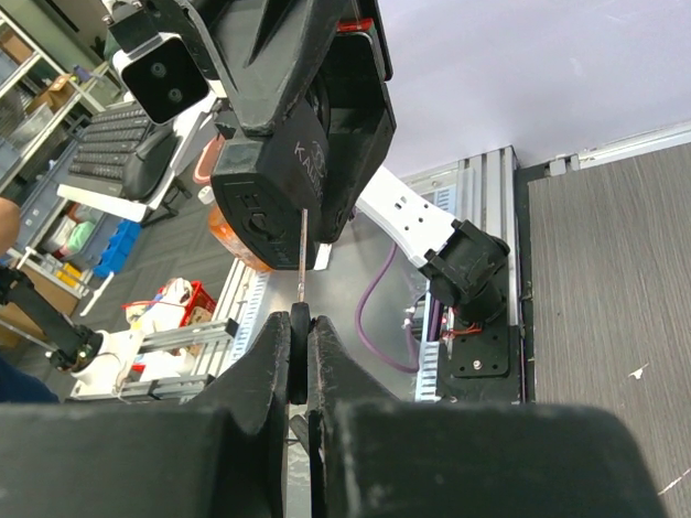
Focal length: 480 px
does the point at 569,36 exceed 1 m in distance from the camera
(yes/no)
no
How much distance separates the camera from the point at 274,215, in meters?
0.164 m
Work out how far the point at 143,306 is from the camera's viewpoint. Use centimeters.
217.9 cm
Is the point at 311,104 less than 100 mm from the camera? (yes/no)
no
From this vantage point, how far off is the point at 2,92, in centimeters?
319.6 cm
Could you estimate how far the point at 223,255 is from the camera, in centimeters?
264.9 cm
